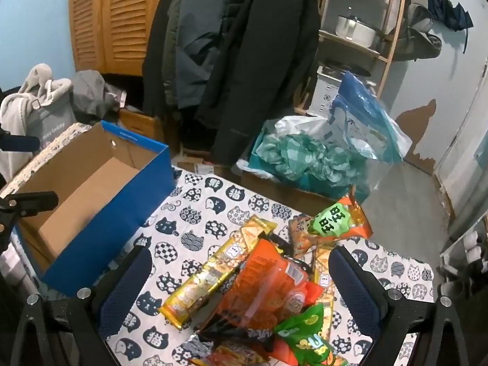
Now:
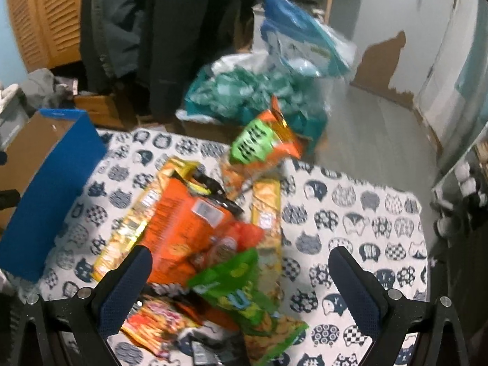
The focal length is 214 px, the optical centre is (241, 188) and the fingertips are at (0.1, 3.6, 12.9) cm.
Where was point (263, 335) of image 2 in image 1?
out of view
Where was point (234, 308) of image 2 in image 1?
[311, 348]
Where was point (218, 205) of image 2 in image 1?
[300, 268]
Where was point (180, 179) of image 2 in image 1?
[269, 241]
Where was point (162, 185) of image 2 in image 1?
[246, 241]
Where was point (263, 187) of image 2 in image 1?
[324, 253]
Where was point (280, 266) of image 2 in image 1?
[330, 317]
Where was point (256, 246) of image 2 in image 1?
[316, 300]
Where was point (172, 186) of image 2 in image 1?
[262, 246]
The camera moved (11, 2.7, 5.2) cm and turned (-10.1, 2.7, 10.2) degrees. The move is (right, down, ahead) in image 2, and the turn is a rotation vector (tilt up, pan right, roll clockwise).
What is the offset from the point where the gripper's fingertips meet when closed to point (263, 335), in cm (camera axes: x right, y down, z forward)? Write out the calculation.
Match in image 1: out of view, so can't triangulate
Estimated depth ~ 17.0 cm
Right of the camera ~ 2.2 cm
Down from the camera ~ 14.1 cm
Offset = (right, down, depth) - fingertips = (2.2, 14.1, 17.0) - (0.1, 3.6, 12.9) = (2.1, 10.5, 4.1) cm
Would the fingertips close on that exact spot? no
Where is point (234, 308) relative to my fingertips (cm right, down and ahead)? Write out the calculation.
Match in image 1: (311, 348)
Lens distortion: too large to triangulate
Estimated depth ~ 17.6 cm
Right of the camera ~ -0.7 cm
Down from the camera ~ 11.1 cm
Offset = (right, down, depth) - fingertips = (-0.7, 11.1, 17.6) - (0.1, 3.6, 12.9) = (-0.8, 7.5, 4.7) cm
Would the fingertips close on that exact spot? no
